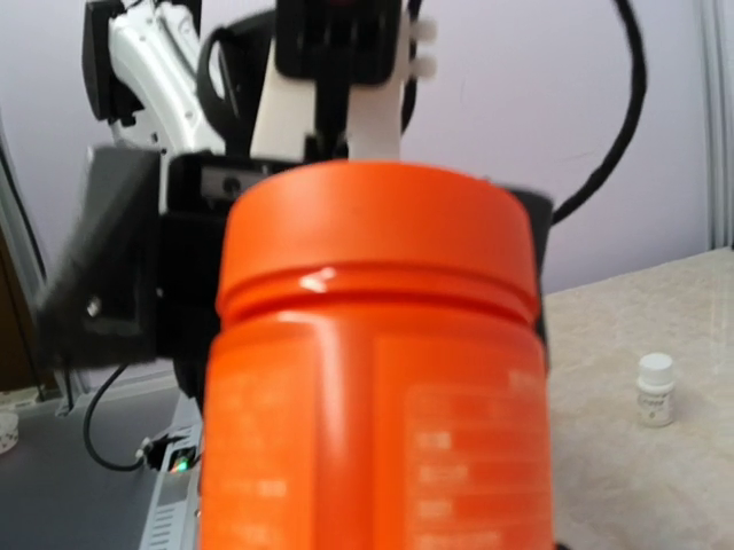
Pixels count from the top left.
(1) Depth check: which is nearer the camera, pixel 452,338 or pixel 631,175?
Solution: Pixel 452,338.
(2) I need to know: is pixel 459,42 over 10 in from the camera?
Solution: Yes.
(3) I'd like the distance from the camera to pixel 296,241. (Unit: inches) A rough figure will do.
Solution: Approx. 3 in.
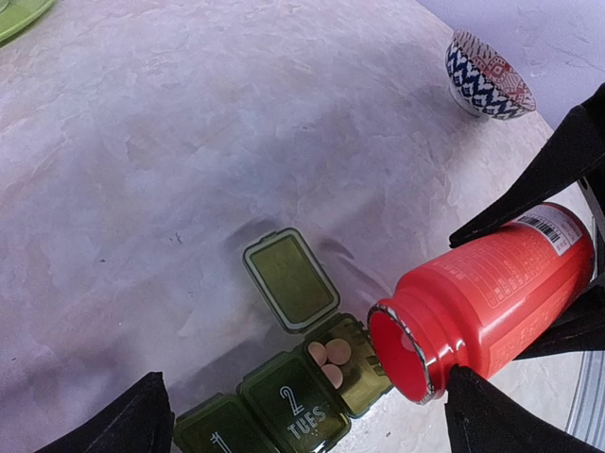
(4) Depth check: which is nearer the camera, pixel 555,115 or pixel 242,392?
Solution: Pixel 242,392.
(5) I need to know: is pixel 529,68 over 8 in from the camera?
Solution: Yes.
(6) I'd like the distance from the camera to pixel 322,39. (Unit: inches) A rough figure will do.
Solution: Approx. 11 in.
